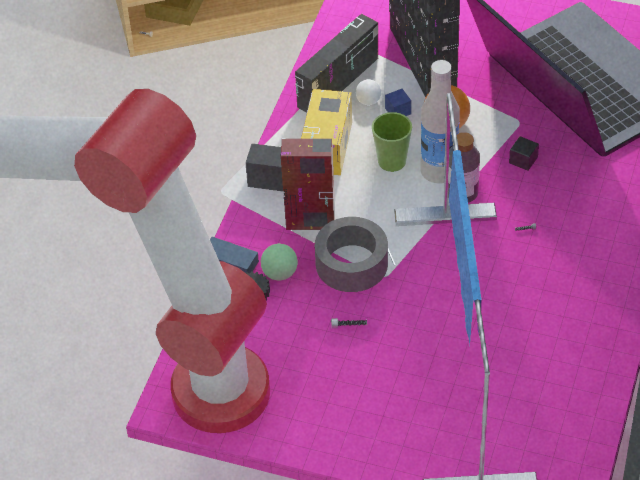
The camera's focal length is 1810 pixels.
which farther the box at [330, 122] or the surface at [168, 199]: the box at [330, 122]
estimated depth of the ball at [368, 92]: 301 cm
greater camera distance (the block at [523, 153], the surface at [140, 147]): the block at [523, 153]
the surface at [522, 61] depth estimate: 295 cm
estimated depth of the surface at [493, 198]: 289 cm
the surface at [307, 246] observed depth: 284 cm
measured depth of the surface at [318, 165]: 275 cm
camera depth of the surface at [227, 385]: 258 cm
